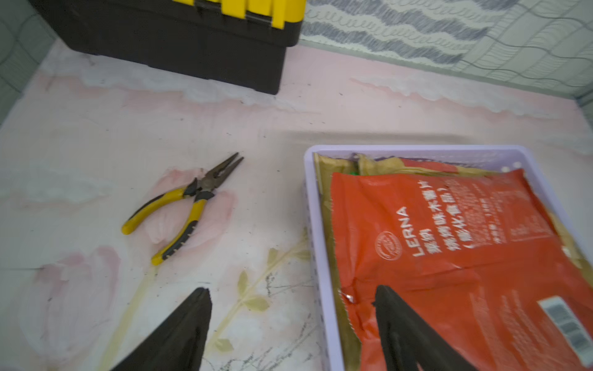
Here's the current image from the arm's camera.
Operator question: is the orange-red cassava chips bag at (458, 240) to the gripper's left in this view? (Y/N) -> N
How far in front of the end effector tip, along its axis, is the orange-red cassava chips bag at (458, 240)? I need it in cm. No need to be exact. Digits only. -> 10
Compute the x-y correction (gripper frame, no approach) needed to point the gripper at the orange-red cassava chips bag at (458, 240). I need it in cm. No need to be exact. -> right 17, down 6
